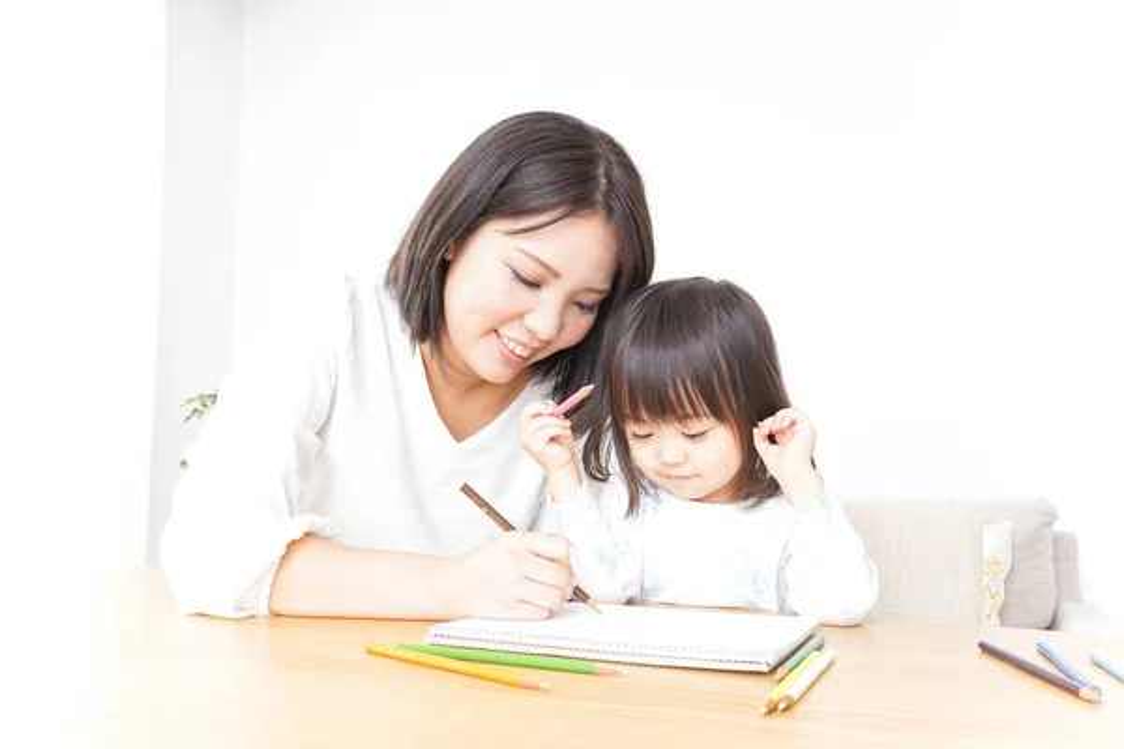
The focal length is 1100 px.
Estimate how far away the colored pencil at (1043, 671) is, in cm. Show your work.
Edge pixels: (978, 644), (1101, 700)
Actual span parallel to the image plane ≈ 9.4 cm
Span in the image = √((1101 - 978)² + (700 - 644)²) = 135 px
Distance = focal length · actual span / span in the image = 1100 · 9.4 / 135 = 76.6 cm
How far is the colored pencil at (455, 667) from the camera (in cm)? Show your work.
Edge pixels: (365, 646), (545, 686)
Actual span parallel to the image plane ≈ 12.1 cm
Span in the image = √((545 - 365)² + (686 - 646)²) = 184 px
Distance = focal length · actual span / span in the image = 1100 · 12.1 / 184 = 72.3 cm
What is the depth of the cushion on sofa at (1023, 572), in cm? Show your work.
Edge pixels: (1016, 496), (1016, 627)
Actual span parallel to the image plane ≈ 32.8 cm
Span in the image = 627 - 496 = 131 px
Distance = focal length · actual span / span in the image = 1100 · 32.8 / 131 = 275.4 cm
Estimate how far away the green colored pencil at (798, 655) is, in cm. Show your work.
Edge pixels: (774, 677), (825, 635)
Actual span parallel to the image plane ≈ 4.7 cm
Span in the image = √((825 - 774)² + (677 - 635)²) = 66 px
Distance = focal length · actual span / span in the image = 1100 · 4.7 / 66 = 78.3 cm
